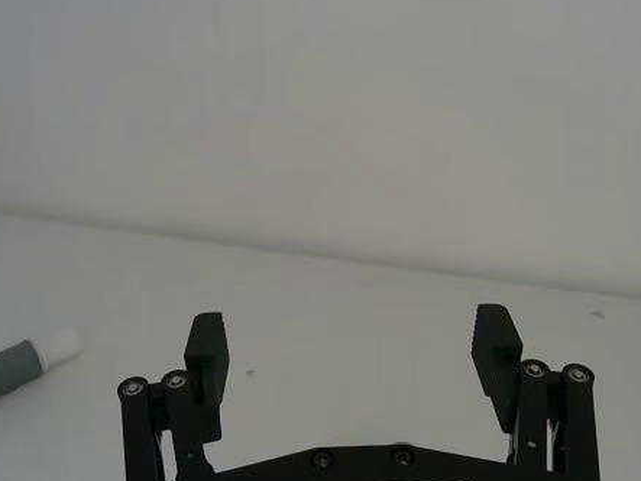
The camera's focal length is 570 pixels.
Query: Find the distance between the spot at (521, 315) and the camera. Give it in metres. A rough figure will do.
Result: Looks like 0.45 m.
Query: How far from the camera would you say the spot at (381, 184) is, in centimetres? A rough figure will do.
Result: About 48 cm.
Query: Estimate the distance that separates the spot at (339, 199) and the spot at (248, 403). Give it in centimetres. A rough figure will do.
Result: Approximately 21 cm.
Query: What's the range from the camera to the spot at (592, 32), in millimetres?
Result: Around 399 mm.
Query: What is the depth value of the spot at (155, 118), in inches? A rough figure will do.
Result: I'd say 19 in.
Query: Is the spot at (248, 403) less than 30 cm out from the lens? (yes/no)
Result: No.
